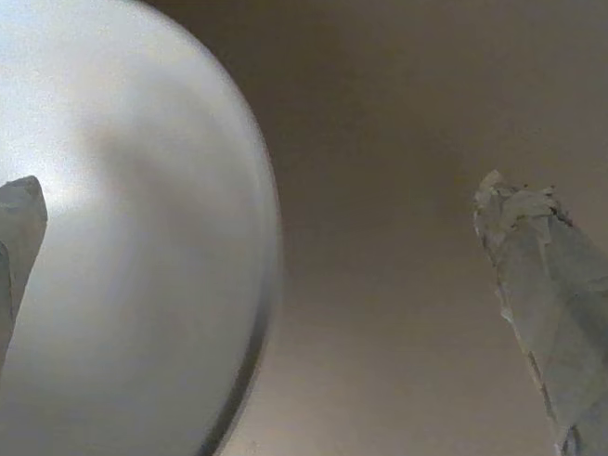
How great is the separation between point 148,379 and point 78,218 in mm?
49

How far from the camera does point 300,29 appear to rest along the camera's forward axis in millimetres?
192

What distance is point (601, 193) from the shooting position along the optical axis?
0.546 feet

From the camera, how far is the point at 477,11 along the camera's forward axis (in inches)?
7.42

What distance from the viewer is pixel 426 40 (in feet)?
0.613

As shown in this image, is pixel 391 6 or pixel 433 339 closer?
pixel 433 339

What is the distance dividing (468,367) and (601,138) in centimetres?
7.2

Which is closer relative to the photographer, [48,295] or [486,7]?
[48,295]

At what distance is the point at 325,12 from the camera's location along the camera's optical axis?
0.193m

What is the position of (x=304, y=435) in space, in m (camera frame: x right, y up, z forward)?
(0.000, -0.052, 0.153)

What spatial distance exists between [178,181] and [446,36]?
96mm

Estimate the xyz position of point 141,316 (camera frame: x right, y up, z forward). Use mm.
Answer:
(-44, -24, 156)

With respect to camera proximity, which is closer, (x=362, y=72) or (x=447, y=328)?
(x=447, y=328)

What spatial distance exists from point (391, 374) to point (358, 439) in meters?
0.018

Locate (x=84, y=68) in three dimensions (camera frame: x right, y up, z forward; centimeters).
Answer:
(-5.3, 3.8, 13.6)

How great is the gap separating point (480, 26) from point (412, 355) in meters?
0.100

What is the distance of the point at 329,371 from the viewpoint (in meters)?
0.157

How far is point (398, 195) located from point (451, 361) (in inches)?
1.84

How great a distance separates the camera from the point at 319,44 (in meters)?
0.190

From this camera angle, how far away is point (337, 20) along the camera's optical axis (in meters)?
0.192

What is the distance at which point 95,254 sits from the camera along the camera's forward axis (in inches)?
6.32
